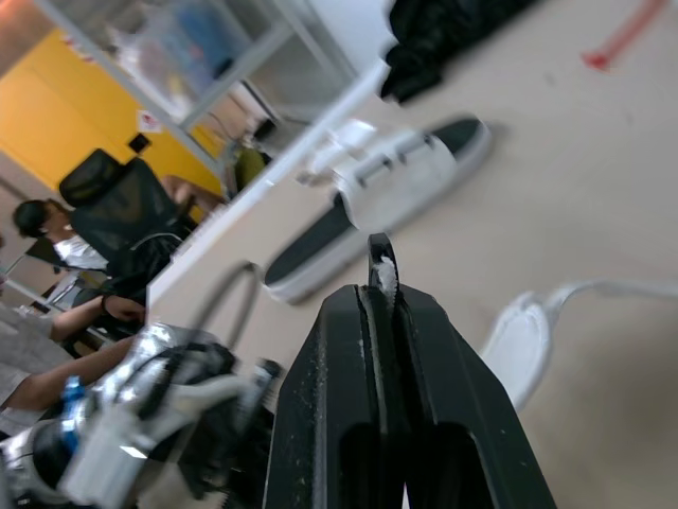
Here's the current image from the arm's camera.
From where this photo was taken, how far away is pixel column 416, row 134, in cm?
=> Approx. 35.2 cm.
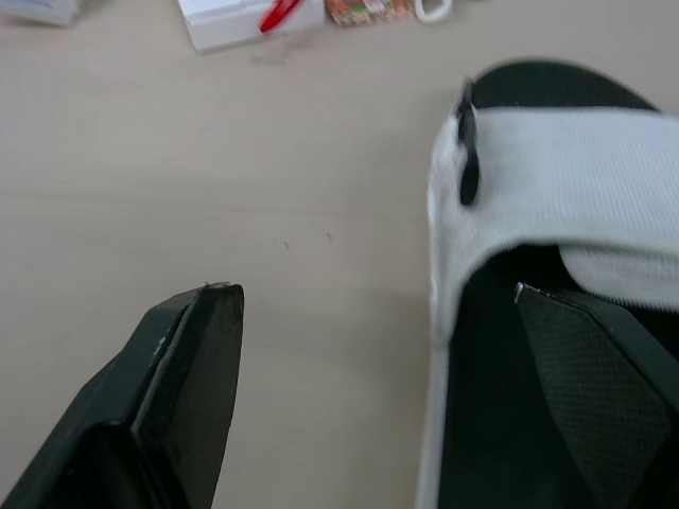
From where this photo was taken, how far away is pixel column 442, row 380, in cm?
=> Approx. 11.1 cm.
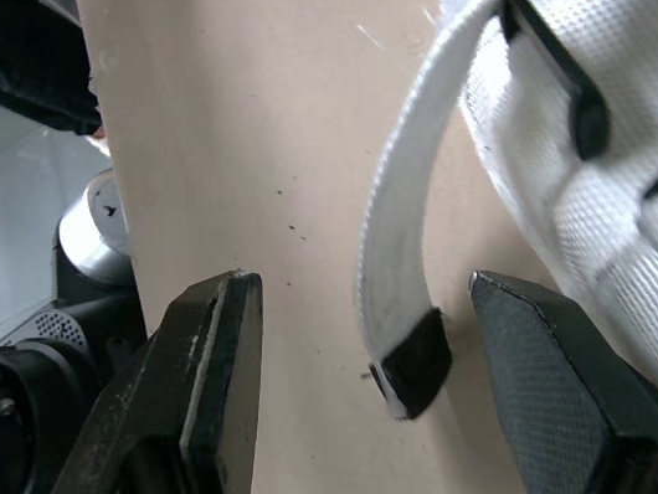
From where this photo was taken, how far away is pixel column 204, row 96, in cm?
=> Approx. 15.8 cm.
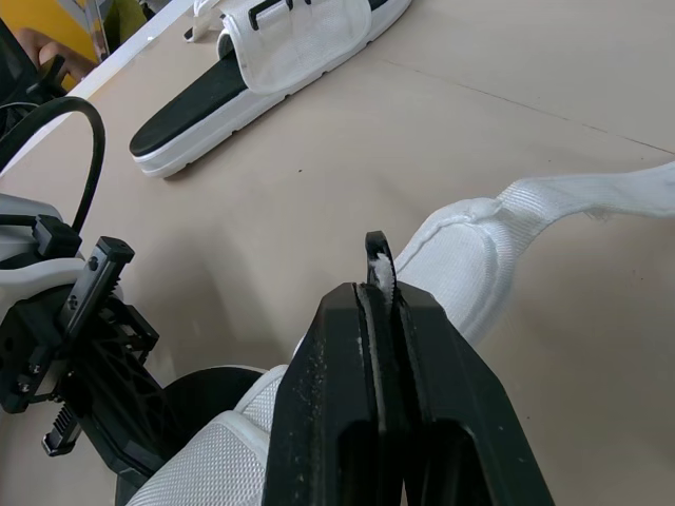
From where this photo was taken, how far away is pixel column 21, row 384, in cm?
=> Approx. 16.2 cm.
